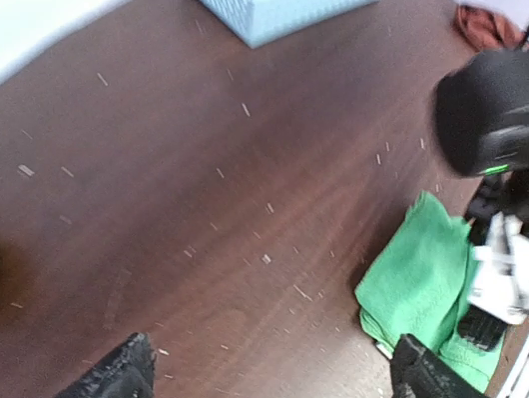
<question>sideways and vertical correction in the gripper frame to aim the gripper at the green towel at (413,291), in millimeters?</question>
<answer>right: 128, down: 114</answer>
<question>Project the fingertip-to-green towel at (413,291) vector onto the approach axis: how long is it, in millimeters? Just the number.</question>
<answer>146</answer>
